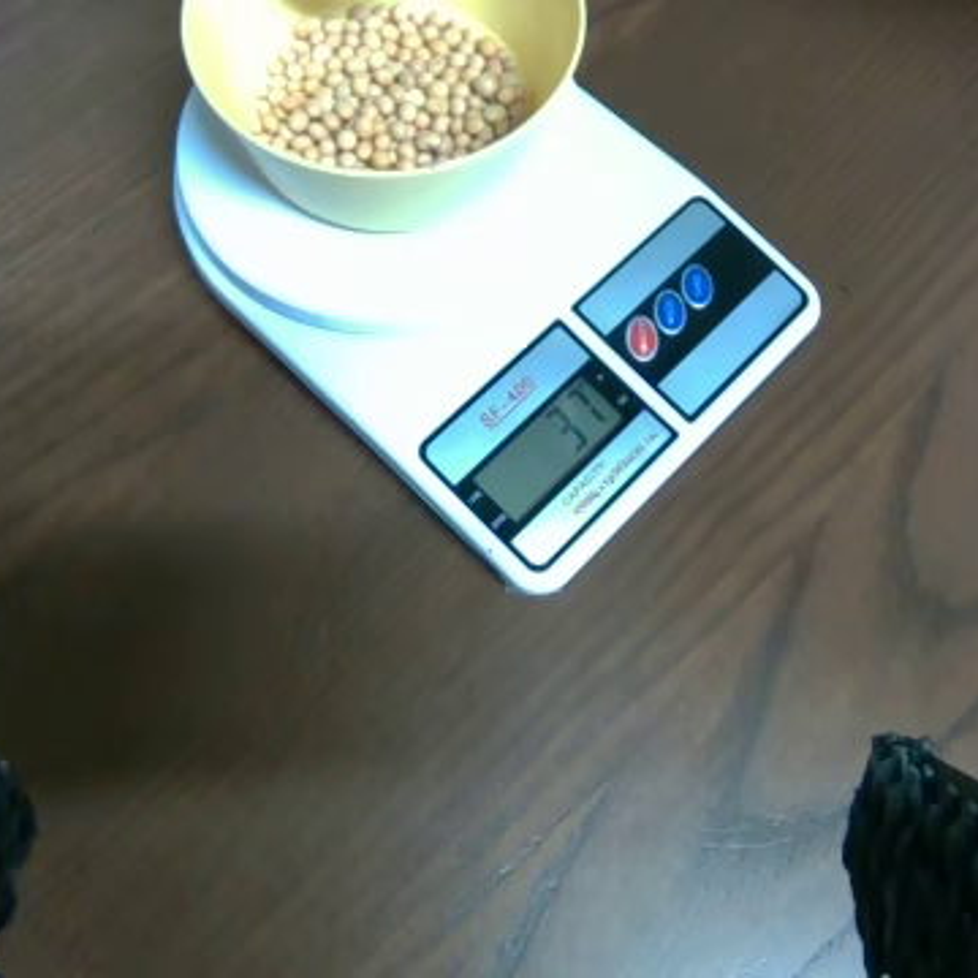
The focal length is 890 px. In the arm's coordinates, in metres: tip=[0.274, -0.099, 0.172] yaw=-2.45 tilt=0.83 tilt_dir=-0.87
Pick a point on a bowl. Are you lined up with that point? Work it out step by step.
Bowl: at (389, 196)
Spot straight below the gripper: (444, 824)
Gap right in the picture ≈ -0.018 m
Gap up in the picture ≈ 0.167 m
Picture right, in the arm's axes = (cos(yaw), sin(yaw)) = (cos(-2.45), sin(-2.45)) = (-0.770, -0.638)
Picture up, in the arm's axes = (-sin(yaw), cos(yaw)) = (0.638, -0.770)
Move = gap right × picture right + gap up × picture up = -0.018 × (-0.770, -0.638) + 0.167 × (0.638, -0.770) = (0.120, -0.117) m
New position = tip + move = (0.274, -0.099) + (0.120, -0.117) = (0.394, -0.216) m
Distance to move = √(0.120² + (-0.117)²) = 0.168 m
Lined up (within 0.02 m)? 0.168 ≥ 0.02, so no
